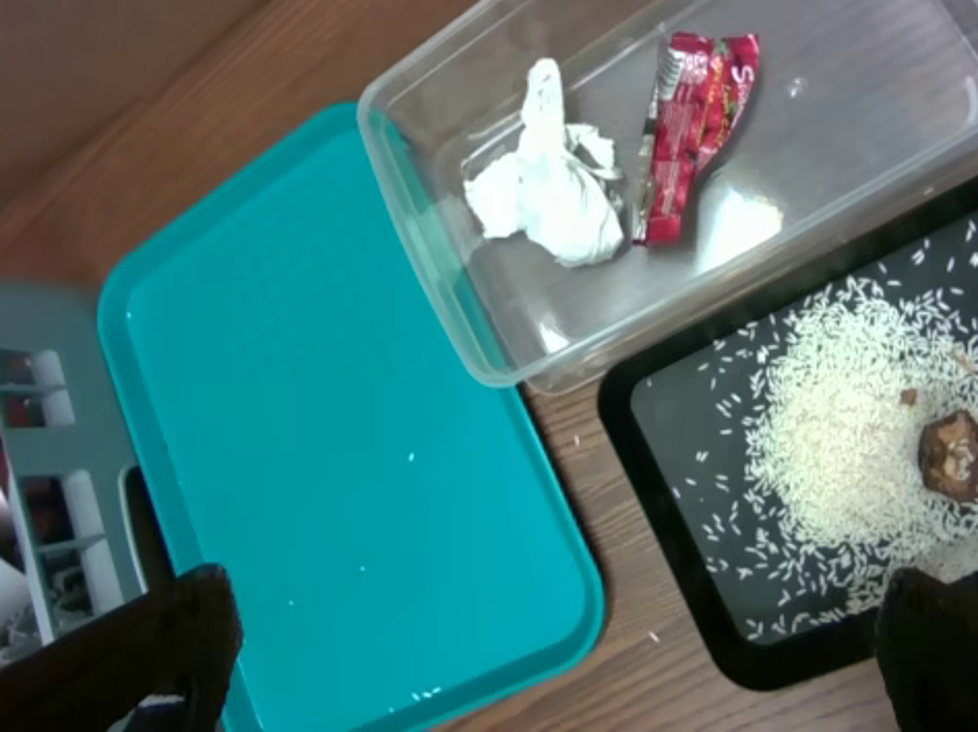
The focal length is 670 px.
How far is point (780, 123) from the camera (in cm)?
38.5
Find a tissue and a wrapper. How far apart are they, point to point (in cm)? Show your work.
Tissue: at (544, 174), depth ≈ 39.0 cm
Wrapper: at (695, 112), depth ≈ 37.8 cm
Difference in the image plane ≈ 9.1 cm
Depth difference = 39.0 − 37.8 = 1.2 cm
Straight-line distance = √(difference in the image plane² + depth difference²) = √(9.1² + 1.2²) = 9.2 cm
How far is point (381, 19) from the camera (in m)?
0.486
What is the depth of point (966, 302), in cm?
34.9
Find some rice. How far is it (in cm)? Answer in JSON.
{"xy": [832, 435], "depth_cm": 36.7}
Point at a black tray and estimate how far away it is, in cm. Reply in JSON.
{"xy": [668, 435], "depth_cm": 39.8}
